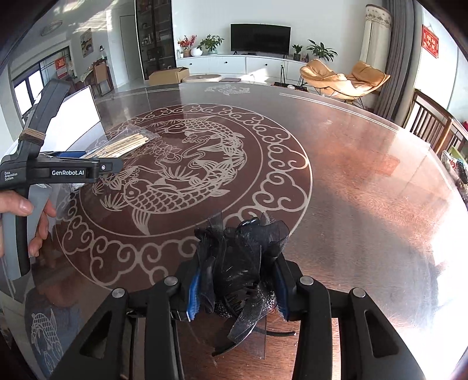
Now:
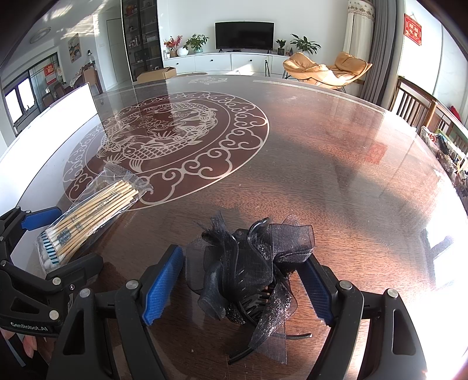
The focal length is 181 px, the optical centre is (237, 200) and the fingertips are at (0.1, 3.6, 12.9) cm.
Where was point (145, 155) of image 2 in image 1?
[152, 204]
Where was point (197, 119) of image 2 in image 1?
[219, 149]
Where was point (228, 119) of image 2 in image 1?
[260, 155]
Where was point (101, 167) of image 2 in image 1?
[97, 211]
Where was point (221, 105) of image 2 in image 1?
[248, 130]
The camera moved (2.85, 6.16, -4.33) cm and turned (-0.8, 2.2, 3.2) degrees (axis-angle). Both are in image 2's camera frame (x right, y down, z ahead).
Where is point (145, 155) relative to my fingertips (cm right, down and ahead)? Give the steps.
Same point in image 1: (152, 204)
Lens distortion: too large to triangulate
Depth by eye ≈ 19.3 cm
Right of the camera ≈ -11.2 cm
Down from the camera ≈ -5.5 cm
Offset = (right, down, depth) - fingertips = (-11.2, -5.5, 19.3) - (0.1, 3.6, 12.9) = (-11.3, -9.1, 6.4) cm
Is that point where the fingertips would close? no
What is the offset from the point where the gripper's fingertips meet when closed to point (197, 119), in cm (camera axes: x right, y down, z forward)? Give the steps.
Same point in image 1: (219, 149)
Lens distortion: too large to triangulate
Depth by eye ≈ 24.6 cm
Right of the camera ≈ -6.0 cm
Down from the camera ≈ -12.3 cm
Offset = (right, down, depth) - fingertips = (-6.0, -12.3, 24.6) - (0.1, 3.6, 12.9) = (-6.1, -15.9, 11.7) cm
Is that point where the fingertips would close? no
